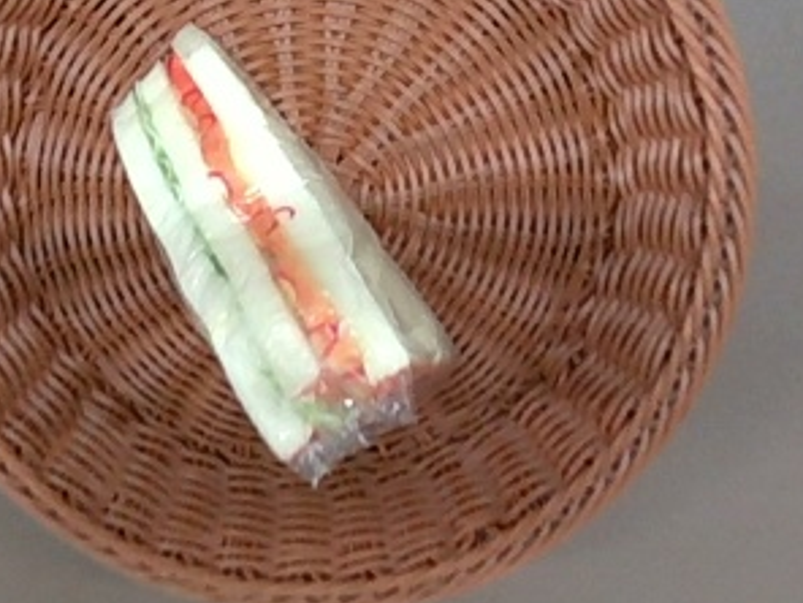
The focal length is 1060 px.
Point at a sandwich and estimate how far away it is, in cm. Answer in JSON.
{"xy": [275, 283], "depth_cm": 29.9}
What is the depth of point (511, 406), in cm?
40.5
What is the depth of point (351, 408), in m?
0.286
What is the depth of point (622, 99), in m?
0.366
